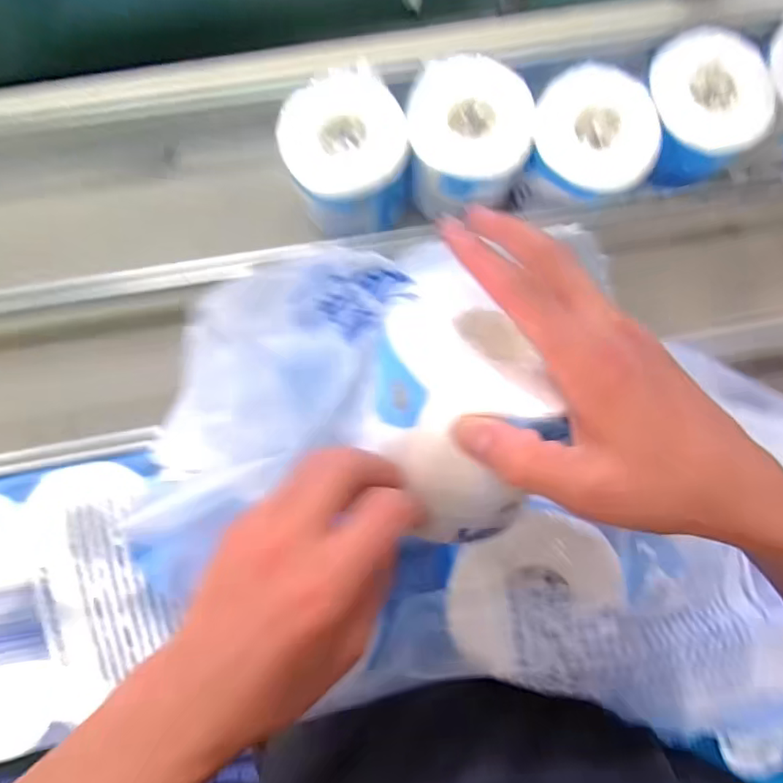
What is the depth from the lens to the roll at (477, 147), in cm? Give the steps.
Opposite edges: (460, 54), (459, 213)
Physical span parallel to the image plane ≈ 15.2 cm
Span in pixels = sqrt((460 - 459)^2 + (213 - 54)^2) = 159 px
Focal length ≈ 540 px
Depth = focal length * physical span / span in pixels = 540 * 15.2 / 159 = 51.6 cm
